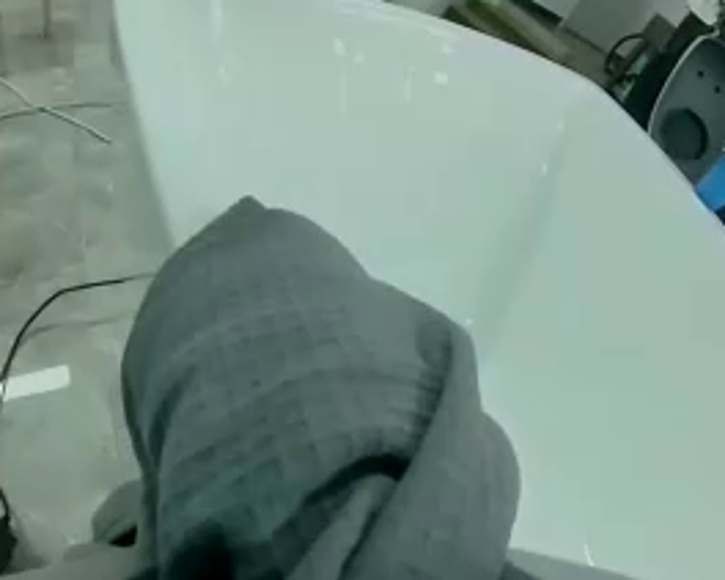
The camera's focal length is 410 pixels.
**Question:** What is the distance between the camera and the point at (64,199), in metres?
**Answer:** 0.776 metres

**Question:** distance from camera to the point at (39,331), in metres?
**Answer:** 0.616 metres

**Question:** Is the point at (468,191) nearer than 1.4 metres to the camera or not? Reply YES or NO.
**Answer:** YES

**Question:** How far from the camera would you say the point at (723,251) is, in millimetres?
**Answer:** 481 millimetres

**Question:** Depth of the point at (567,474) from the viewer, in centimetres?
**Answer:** 64.8 centimetres

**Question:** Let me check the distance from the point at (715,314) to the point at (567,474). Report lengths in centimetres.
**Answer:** 36.1 centimetres

